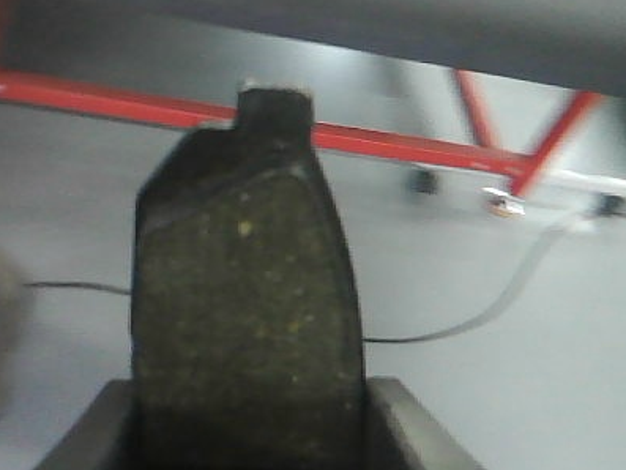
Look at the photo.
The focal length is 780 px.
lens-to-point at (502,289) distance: 171 cm
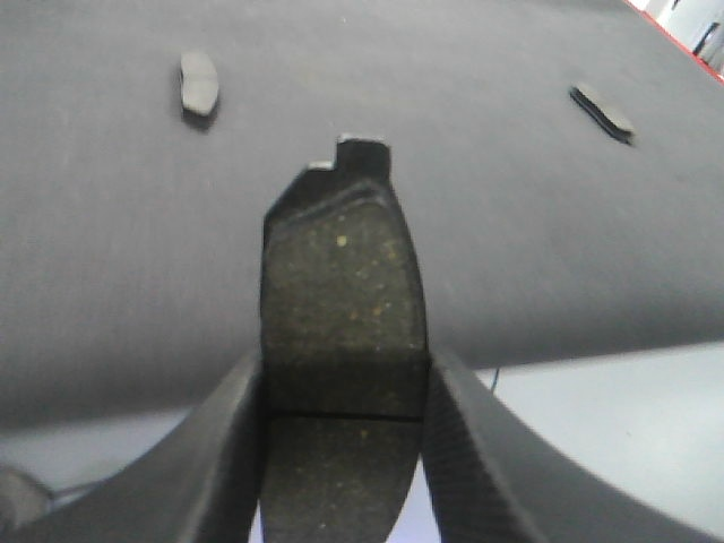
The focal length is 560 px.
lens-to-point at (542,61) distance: 78 cm
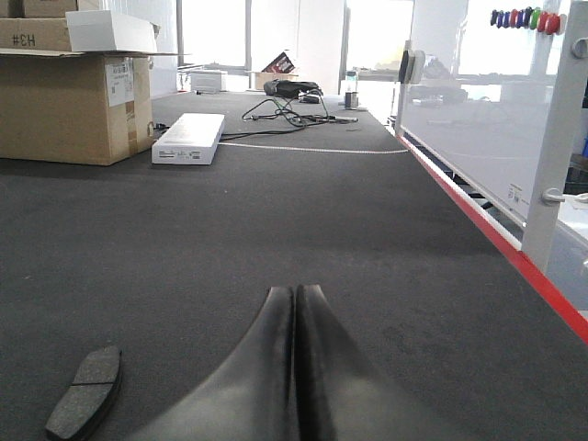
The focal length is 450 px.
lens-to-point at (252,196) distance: 90 cm
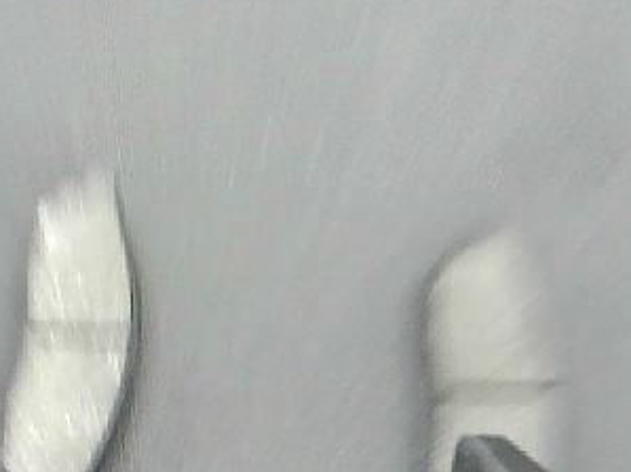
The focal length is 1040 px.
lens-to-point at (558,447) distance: 36 cm
